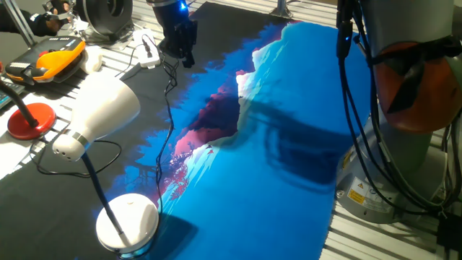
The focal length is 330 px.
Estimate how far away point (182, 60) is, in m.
0.813
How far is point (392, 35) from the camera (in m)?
0.478
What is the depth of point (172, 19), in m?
0.721
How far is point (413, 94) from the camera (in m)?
0.483
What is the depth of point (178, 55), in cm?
77.9
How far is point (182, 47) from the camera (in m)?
0.780
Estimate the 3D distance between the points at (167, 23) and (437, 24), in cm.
51.1
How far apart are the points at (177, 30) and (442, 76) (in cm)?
53.2
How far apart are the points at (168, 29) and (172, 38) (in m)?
0.022
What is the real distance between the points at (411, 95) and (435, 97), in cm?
3.1
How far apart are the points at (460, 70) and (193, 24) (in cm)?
56.3
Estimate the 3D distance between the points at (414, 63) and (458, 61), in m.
0.059
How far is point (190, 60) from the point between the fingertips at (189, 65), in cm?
1.4
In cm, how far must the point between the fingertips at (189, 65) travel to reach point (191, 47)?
4.9
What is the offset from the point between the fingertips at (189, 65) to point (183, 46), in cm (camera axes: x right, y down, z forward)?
-0.6, -3.2, -6.3
